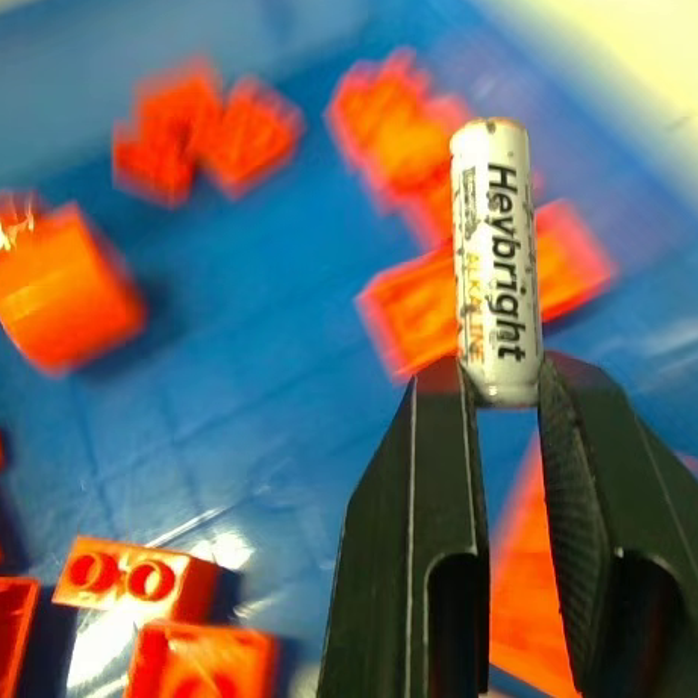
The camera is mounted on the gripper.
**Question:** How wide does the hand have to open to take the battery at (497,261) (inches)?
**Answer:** 0.5 inches

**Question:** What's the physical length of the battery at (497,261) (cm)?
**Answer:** 5.0 centimetres

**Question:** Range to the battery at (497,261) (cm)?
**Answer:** 10.0 centimetres

